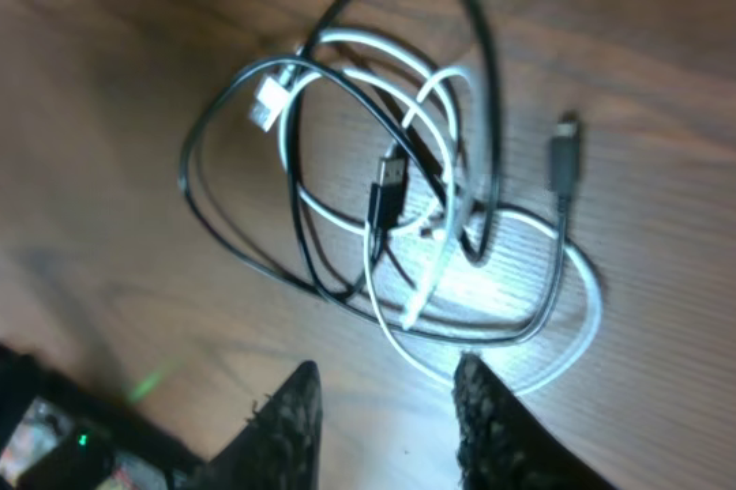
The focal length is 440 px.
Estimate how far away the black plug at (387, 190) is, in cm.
20.5
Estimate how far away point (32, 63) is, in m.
0.281
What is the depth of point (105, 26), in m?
0.242
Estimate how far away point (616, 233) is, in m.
0.177
